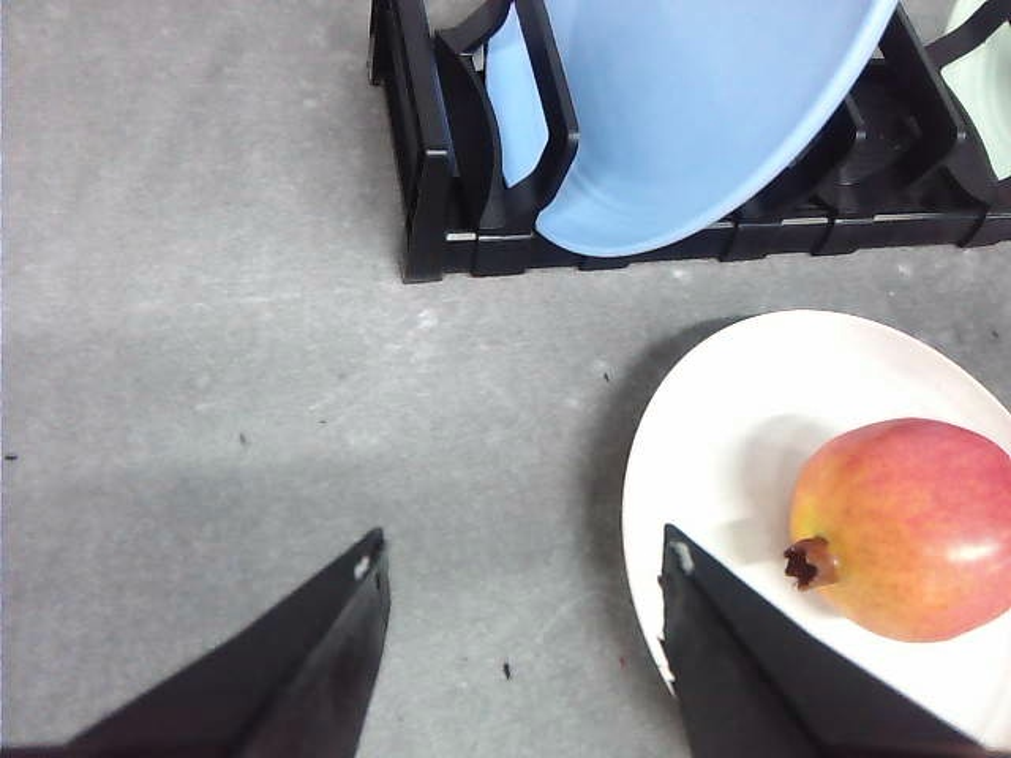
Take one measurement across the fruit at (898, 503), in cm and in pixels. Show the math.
Physical span ~ 7.3 cm
Endpoints: (898, 420), (898, 638)
Apparent span = 638 - 420 = 218 px
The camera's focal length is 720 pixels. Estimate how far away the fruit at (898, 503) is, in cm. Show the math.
Distance = focal length * physical span / apparent span = 720 * 7.3 / 218 = 24.1 cm
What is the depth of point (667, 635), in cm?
11.5
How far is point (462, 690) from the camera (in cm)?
24.8
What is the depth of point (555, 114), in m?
0.267
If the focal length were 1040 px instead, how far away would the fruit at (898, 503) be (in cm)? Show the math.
Distance = focal length * physical span / apparent span = 1040 * 7.3 / 218 = 34.8 cm
